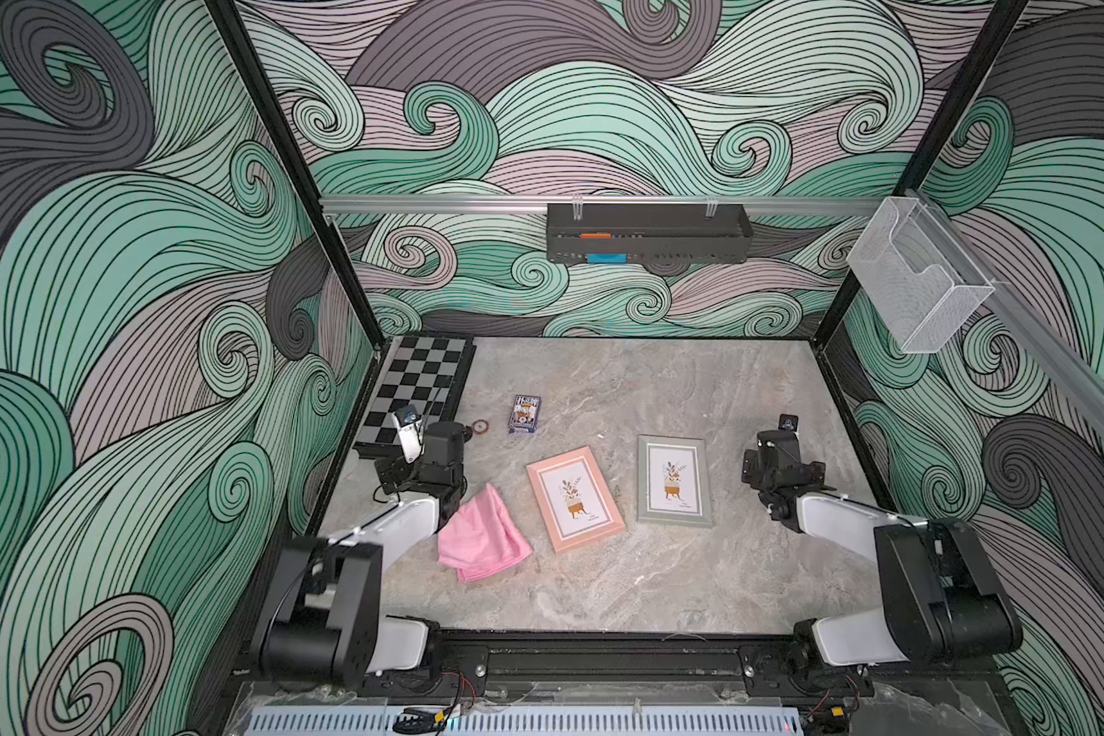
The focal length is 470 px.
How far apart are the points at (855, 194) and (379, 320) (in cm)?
115.9
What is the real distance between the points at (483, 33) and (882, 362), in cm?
102.7
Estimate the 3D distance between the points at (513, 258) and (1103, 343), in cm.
100.1
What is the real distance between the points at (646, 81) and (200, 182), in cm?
72.6
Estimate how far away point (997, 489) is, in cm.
75.9
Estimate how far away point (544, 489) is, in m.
0.95
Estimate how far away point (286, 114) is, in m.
0.85
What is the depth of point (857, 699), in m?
0.71
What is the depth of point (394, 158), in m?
0.91
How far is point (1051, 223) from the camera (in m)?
0.67
